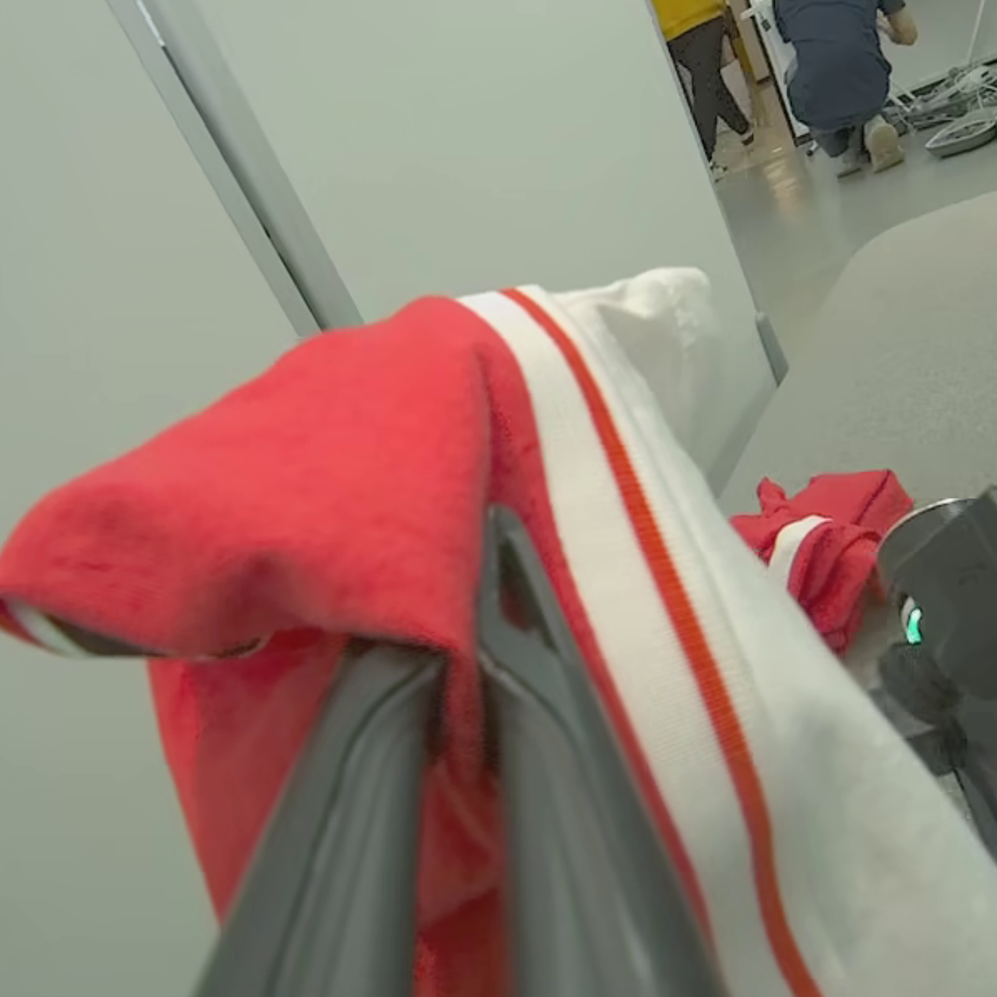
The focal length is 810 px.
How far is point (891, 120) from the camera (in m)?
3.304
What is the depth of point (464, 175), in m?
0.942
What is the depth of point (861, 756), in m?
0.113
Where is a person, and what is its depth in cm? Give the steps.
Pixel: (832, 12)
Endpoints: (790, 49), (915, 24)
Span in pixels = √((915 - 790)² + (49 - 24)²) = 127 px
Physical span ≈ 48.5 cm
Distance = focal length · physical span / span in pixels = 810 · 48.5 / 127 = 309.3 cm
